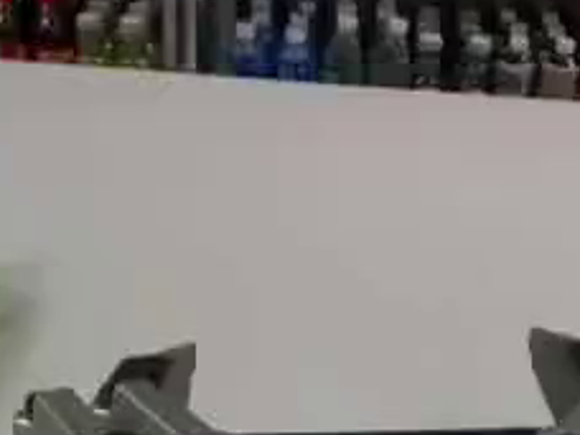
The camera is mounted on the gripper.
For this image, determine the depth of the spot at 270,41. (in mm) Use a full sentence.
From the lens, the spot at 270,41 is about 1395 mm away.

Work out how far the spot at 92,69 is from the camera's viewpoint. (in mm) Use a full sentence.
Judging by eye, the spot at 92,69 is 649 mm from the camera.

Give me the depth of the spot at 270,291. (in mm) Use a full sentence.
The picture puts the spot at 270,291 at a depth of 424 mm.

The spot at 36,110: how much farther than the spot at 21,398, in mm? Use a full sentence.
The depth of the spot at 36,110 minus the depth of the spot at 21,398 comes out to 232 mm.

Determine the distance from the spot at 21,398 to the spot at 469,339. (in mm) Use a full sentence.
As the crow flies, the spot at 21,398 to the spot at 469,339 is 200 mm.

